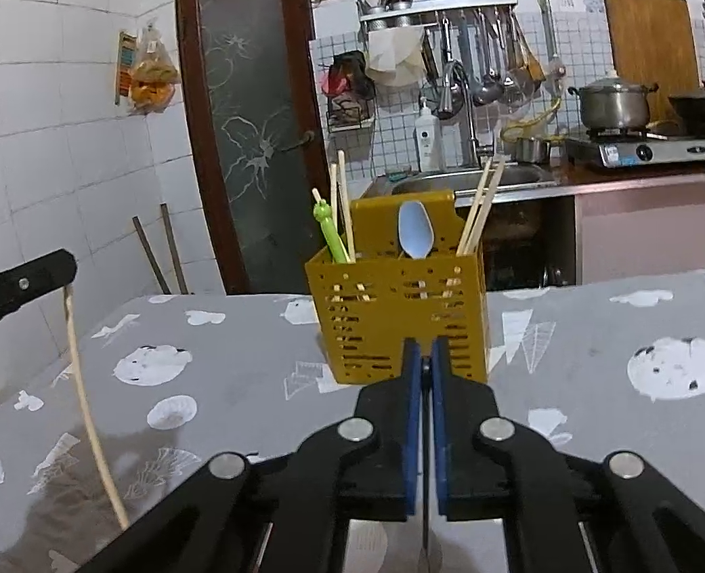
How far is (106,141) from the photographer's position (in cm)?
147.6

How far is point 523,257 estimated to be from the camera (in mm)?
1344

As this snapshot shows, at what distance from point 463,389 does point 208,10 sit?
198.1cm

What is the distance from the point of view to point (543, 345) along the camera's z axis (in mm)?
385

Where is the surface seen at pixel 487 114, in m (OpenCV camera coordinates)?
(0.496, -0.643, 1.406)

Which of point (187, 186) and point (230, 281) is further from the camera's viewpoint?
point (230, 281)

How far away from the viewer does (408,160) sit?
1.578m

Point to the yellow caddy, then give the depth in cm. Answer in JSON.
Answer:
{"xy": [398, 316], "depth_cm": 36.3}

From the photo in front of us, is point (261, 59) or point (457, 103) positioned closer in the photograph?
point (457, 103)

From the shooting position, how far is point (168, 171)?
1805 mm

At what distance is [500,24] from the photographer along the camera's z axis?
1.252 m

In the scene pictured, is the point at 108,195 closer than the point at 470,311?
No

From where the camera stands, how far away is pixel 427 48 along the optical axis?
1.329 metres

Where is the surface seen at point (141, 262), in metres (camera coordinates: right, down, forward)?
(-0.955, -0.082, 1.712)

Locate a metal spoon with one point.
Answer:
(426, 546)

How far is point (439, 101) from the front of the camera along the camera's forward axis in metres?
1.399

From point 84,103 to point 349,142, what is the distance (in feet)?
3.743

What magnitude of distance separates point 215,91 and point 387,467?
189.4 cm
